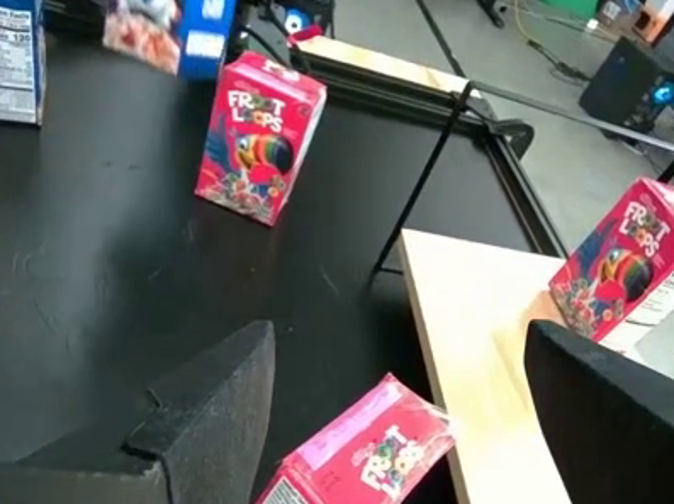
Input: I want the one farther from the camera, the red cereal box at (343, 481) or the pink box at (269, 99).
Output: The pink box
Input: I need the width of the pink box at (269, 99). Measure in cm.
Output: About 7.7 cm
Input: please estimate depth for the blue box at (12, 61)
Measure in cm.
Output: About 41.7 cm
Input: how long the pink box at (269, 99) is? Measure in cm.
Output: About 12.3 cm
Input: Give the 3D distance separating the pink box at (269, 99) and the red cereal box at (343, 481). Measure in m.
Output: About 0.292 m
